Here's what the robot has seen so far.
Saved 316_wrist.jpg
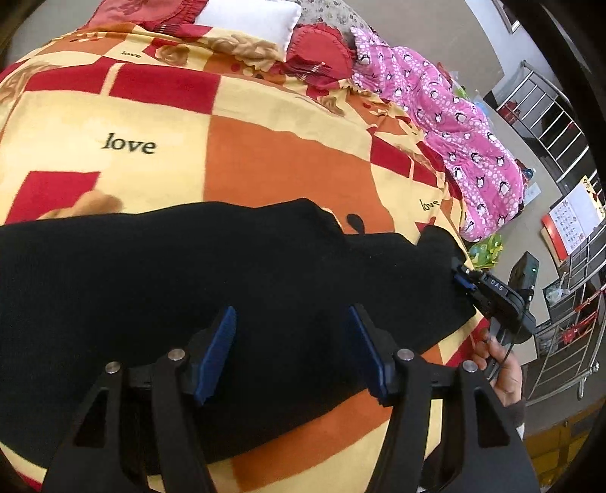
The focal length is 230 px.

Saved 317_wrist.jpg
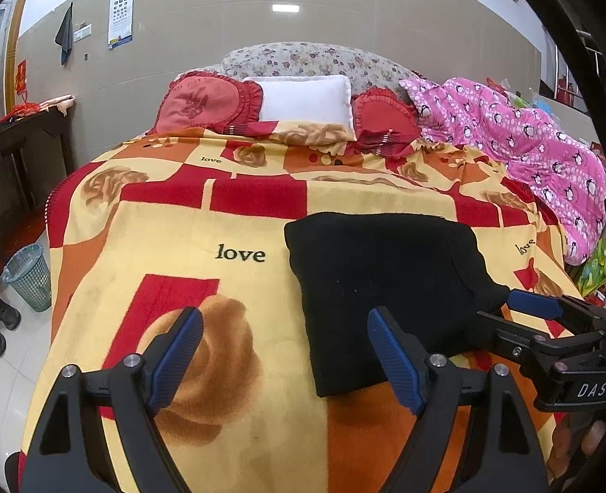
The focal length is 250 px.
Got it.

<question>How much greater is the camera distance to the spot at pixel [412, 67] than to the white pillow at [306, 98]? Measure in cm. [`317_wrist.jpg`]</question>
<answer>22.1</answer>
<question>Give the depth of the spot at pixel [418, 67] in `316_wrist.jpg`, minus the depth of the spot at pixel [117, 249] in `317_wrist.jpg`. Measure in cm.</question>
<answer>57.9</answer>
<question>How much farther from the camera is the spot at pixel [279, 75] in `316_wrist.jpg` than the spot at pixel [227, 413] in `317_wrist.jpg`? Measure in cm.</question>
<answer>44.7</answer>
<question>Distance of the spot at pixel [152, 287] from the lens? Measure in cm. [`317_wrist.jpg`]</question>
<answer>20.9</answer>
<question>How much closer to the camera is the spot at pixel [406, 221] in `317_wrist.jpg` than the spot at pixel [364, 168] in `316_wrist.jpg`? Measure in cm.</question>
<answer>9.9</answer>
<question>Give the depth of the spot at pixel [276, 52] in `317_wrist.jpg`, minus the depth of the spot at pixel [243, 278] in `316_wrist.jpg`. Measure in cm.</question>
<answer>60.8</answer>
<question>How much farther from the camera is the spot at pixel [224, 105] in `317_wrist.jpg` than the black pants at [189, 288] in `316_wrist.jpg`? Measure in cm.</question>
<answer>57.7</answer>
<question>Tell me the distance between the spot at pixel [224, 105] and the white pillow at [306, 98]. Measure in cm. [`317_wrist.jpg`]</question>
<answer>27.2</answer>
